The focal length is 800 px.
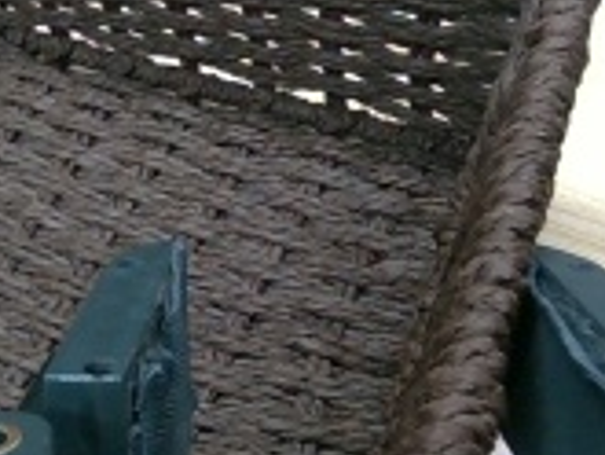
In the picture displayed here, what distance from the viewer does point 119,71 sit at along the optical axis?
26.5 cm

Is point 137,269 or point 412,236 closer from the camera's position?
point 137,269

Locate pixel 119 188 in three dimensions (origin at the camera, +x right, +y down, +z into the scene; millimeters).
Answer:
(-55, -11, 236)

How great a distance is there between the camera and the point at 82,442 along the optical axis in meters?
0.071

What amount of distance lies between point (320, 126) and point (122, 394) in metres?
0.183

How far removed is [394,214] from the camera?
229mm

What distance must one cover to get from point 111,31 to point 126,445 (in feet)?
0.685

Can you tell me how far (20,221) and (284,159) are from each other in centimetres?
8.0

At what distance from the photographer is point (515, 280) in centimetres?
8.9

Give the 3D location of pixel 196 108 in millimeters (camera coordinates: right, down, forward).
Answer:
(-34, -38, 254)

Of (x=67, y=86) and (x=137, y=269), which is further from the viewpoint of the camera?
(x=67, y=86)

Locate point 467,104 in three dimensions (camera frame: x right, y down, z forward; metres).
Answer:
(0.046, -0.034, 0.224)

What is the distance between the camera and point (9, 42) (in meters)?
0.276

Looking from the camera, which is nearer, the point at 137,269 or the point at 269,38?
the point at 137,269

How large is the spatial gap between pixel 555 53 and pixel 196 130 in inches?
5.98

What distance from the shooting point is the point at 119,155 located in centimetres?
24.4

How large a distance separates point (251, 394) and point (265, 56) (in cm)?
10.2

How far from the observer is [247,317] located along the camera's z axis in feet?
0.688

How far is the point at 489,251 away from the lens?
0.091 meters

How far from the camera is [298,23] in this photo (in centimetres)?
22.8

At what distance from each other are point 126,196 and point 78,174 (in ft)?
0.060
